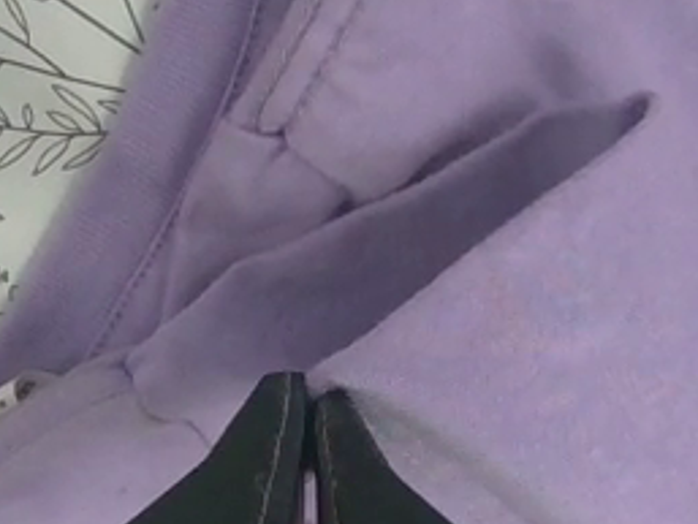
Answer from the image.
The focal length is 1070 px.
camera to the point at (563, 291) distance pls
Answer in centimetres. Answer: That's 18.4 centimetres.
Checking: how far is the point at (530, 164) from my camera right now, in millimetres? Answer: Approximately 176 millimetres.
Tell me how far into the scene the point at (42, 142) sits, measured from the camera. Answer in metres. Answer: That's 0.169 metres.
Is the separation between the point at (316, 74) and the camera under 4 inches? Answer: No.
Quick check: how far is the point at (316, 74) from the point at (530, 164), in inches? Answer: Close to 1.6 inches.
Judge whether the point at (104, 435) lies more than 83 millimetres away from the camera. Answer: Yes.
